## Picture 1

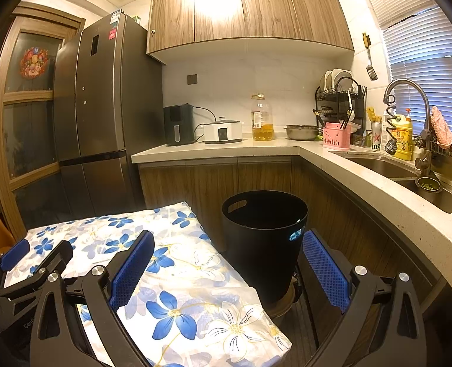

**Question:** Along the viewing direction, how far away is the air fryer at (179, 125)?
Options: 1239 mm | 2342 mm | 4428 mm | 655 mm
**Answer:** 1239 mm

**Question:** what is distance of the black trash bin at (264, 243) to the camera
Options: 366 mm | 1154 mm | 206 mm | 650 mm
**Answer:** 366 mm

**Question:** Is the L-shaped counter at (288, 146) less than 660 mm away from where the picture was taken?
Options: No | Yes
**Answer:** No

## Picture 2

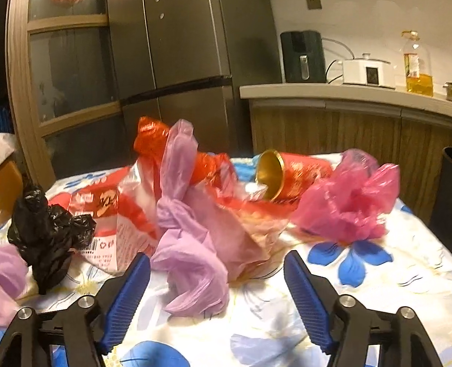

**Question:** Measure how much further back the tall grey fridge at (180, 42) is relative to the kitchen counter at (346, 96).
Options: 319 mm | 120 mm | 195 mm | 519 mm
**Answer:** 120 mm

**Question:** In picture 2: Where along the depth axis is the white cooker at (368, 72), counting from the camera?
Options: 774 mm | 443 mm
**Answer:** 774 mm

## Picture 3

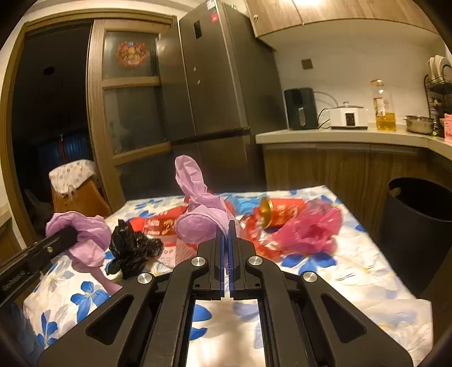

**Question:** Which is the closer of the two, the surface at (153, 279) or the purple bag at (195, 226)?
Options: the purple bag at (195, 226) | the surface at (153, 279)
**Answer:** the surface at (153, 279)

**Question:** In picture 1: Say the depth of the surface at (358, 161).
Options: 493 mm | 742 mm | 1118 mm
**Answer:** 742 mm

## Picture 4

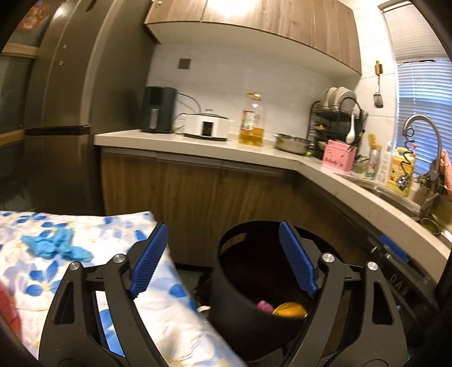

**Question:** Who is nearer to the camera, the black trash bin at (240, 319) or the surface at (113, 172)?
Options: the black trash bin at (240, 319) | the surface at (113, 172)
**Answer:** the black trash bin at (240, 319)

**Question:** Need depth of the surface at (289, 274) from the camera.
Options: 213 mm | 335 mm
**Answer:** 335 mm

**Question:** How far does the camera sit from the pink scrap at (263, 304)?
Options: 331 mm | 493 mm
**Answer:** 331 mm

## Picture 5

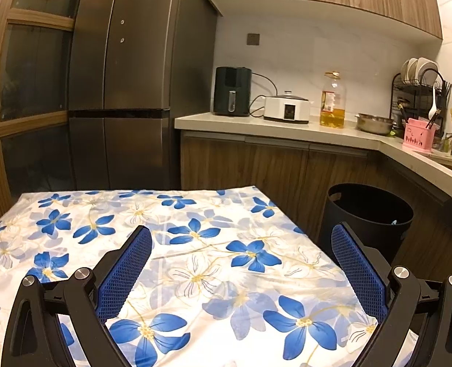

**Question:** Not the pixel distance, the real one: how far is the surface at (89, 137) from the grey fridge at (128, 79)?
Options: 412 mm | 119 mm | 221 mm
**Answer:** 412 mm

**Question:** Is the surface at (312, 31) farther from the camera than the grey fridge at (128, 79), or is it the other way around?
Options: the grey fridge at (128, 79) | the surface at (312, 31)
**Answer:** the surface at (312, 31)

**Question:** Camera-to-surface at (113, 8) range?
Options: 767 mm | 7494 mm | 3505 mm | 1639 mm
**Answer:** 767 mm

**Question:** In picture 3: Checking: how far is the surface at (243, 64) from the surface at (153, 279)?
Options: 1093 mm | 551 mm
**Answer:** 1093 mm

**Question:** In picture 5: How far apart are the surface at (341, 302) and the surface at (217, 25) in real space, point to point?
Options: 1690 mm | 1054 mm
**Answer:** 1690 mm

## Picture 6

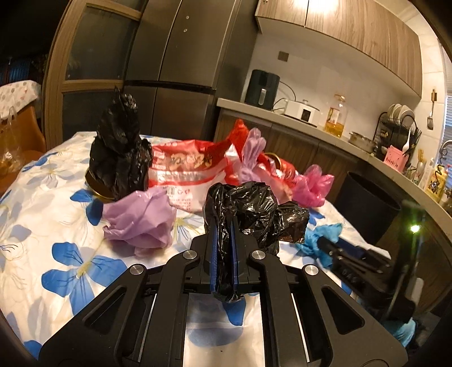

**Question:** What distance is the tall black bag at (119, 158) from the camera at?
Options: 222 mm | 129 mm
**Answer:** 129 mm

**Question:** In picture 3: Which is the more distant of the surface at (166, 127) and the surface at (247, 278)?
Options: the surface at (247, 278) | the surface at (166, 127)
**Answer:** the surface at (166, 127)

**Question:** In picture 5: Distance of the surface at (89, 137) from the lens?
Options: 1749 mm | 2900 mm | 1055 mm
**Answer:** 1055 mm

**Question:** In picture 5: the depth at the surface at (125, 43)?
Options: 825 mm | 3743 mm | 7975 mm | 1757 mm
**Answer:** 825 mm

